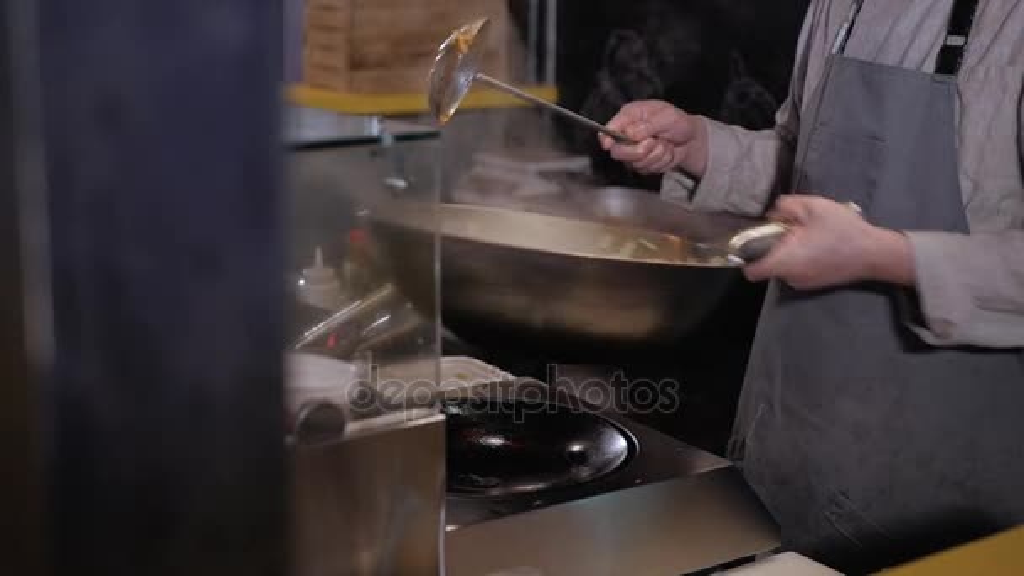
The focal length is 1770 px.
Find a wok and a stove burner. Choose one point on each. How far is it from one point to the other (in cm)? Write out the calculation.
Wok: pixel (561, 273), depth ≈ 184.3 cm
Stove burner: pixel (528, 447), depth ≈ 159.0 cm
Difference across the image ≈ 16.2 cm
Depth difference = 184.3 - 159.0 = 25.3 cm
Straight-line distance = √(difference across the image² + depth difference²) = √(16.2² + 25.3²) = 30.0 cm
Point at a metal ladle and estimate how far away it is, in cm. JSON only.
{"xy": [467, 73], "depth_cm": 181.8}
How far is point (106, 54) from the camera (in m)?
0.91
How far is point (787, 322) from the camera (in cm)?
193.3
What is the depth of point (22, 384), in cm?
92.0
